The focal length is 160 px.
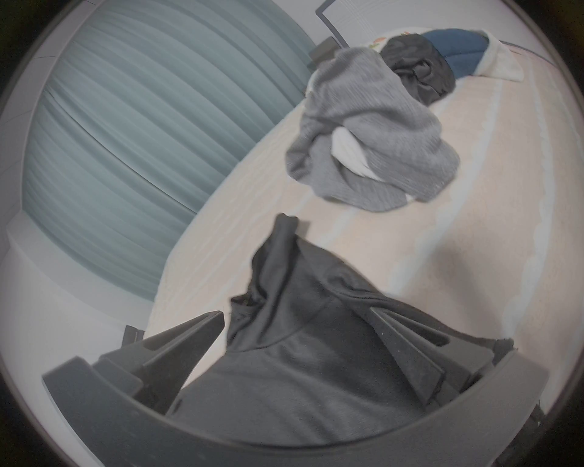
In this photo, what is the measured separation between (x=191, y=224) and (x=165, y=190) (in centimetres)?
51.8

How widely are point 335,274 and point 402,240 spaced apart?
0.189 feet

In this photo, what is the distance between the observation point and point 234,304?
145 millimetres

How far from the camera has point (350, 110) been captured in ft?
0.39

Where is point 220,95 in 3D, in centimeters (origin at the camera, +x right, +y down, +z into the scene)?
(-50.2, -98.0, 83.4)

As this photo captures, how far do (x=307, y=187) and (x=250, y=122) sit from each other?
3.762 feet

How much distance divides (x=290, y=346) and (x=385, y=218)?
5.15 inches

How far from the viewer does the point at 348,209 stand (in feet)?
0.51

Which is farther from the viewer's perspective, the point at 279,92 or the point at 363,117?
the point at 279,92

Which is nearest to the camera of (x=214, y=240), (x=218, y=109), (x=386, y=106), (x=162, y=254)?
(x=386, y=106)

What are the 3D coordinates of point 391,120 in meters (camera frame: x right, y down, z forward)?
(0.079, -0.090, 0.096)

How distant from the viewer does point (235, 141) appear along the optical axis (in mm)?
1057

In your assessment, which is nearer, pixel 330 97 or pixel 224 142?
pixel 330 97

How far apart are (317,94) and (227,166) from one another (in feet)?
3.90

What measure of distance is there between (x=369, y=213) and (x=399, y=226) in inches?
1.22

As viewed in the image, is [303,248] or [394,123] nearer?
[394,123]

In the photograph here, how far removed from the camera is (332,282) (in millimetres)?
111

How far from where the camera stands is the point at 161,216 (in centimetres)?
116.7

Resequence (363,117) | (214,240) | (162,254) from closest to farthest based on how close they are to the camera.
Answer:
(363,117)
(214,240)
(162,254)

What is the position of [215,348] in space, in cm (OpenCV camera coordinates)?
(-10.5, 15.8, 17.3)

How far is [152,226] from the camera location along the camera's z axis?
1.18m

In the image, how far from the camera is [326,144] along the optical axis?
6.50 inches

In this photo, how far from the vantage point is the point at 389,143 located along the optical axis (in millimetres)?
94
